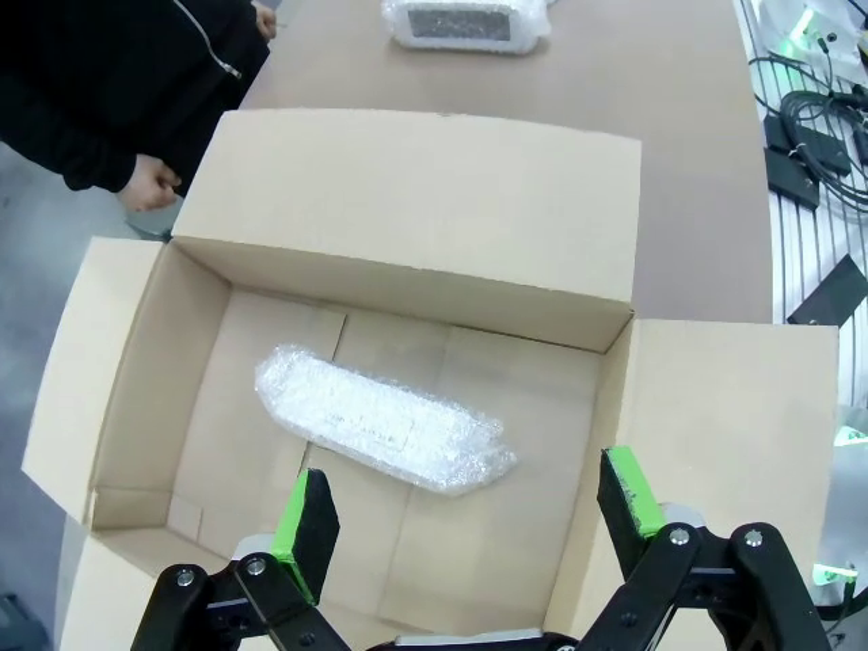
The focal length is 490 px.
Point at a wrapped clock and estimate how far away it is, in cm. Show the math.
Position in the image: (387, 422)
Edge pixels: (367, 464), (397, 386)
Apparent span = sqrt((397 - 367)**2 + (464 - 386)**2) = 84 px
Actual span ~ 5.4 cm
Distance from the camera = focal length * actual span / apparent span = 490 * 5.4 / 84 = 31.5 cm
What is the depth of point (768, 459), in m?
0.22
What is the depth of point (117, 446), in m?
0.33
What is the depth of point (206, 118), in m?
0.63
